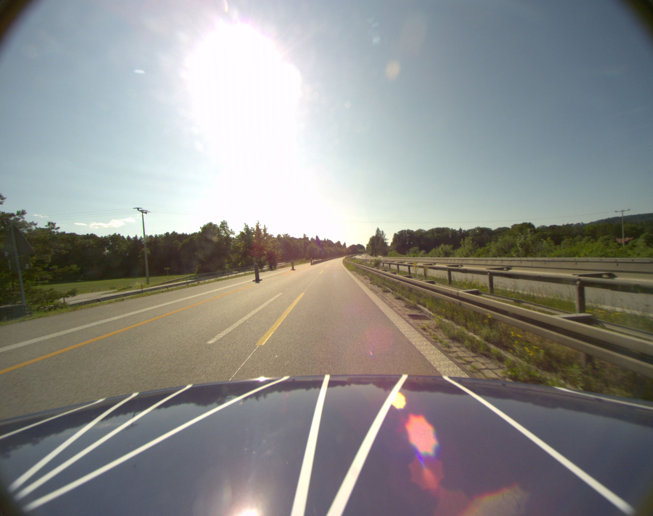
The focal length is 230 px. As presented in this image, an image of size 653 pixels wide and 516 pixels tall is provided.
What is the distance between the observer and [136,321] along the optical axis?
21.2 ft

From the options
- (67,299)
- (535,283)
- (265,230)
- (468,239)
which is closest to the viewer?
(535,283)

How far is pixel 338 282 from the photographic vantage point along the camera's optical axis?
15.1 metres

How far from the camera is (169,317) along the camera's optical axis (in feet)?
22.5

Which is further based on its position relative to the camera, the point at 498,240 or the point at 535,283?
the point at 498,240

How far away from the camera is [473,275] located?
6074 millimetres

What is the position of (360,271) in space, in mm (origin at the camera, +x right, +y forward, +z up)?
(3050, 21429, -1040)

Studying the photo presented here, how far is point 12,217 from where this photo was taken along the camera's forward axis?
8.37 meters

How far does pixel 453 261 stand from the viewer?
69.9ft

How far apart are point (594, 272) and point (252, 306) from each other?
1420 cm

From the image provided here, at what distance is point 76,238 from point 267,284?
8813 millimetres

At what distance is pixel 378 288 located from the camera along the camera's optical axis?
1156cm

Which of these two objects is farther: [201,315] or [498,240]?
[498,240]

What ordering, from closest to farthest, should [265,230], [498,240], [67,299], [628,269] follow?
[628,269]
[67,299]
[498,240]
[265,230]

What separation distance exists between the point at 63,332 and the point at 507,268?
20.1m

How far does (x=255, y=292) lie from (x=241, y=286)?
2981 mm

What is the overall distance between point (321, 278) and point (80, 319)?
516 inches

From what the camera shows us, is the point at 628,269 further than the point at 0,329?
Yes

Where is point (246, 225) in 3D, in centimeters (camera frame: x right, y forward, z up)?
(-1288, 3635, 552)

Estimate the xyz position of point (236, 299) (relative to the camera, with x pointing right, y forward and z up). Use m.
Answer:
(-3.84, 9.59, -1.64)

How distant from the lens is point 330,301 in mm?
8582

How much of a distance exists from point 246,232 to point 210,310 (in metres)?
32.0

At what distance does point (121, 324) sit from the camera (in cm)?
620
